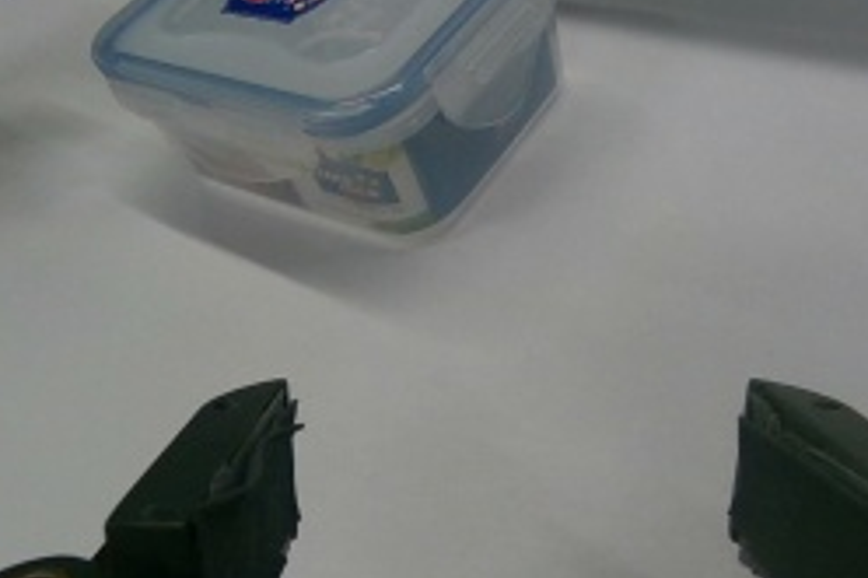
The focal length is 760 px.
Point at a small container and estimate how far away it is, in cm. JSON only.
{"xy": [344, 89], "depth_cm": 17.3}
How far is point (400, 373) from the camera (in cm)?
19.0
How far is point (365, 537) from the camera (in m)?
0.168
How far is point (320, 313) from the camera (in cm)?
21.0
